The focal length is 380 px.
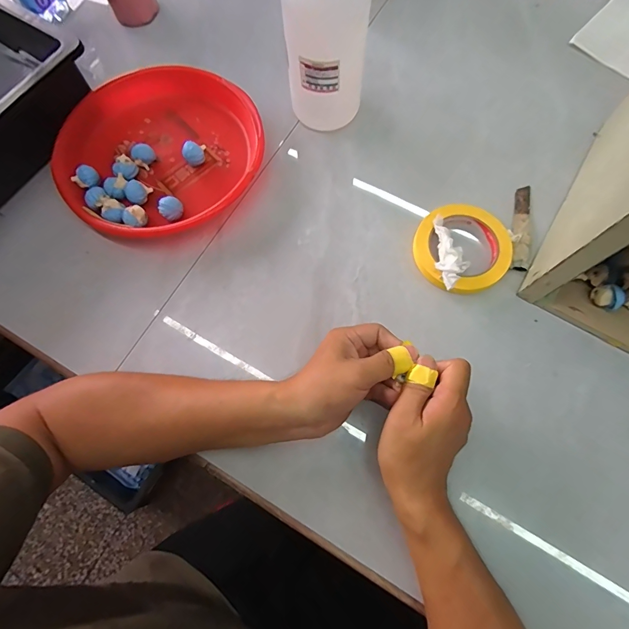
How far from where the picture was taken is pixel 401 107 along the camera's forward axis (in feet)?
1.687

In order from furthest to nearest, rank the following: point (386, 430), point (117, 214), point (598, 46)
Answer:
1. point (598, 46)
2. point (117, 214)
3. point (386, 430)

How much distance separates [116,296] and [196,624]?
350mm

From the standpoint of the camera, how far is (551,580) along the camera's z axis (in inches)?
13.52

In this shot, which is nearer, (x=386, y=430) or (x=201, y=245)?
(x=386, y=430)

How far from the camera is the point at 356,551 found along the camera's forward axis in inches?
14.33

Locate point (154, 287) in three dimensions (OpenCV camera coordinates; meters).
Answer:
(-0.189, -0.032, 0.445)

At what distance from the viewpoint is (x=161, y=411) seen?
331mm

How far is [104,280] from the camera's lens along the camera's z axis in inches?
17.72

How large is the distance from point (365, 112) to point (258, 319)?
0.321m

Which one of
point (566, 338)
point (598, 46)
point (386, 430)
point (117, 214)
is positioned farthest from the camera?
point (598, 46)

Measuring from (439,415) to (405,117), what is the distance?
1.328 ft

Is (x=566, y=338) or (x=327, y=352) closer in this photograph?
(x=327, y=352)

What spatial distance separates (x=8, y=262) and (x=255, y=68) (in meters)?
0.423

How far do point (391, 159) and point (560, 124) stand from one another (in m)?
0.220

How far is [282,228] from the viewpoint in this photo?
0.469m

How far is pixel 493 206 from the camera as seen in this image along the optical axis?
0.469 metres

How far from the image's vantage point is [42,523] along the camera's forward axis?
39.97 inches

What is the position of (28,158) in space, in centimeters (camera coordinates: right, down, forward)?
(-35.6, -19.5, 46.8)

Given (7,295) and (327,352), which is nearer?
(327,352)

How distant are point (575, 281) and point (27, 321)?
24.65 inches

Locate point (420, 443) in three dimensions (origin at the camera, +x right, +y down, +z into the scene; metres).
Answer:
(0.087, 0.105, 0.308)

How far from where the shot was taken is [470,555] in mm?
306
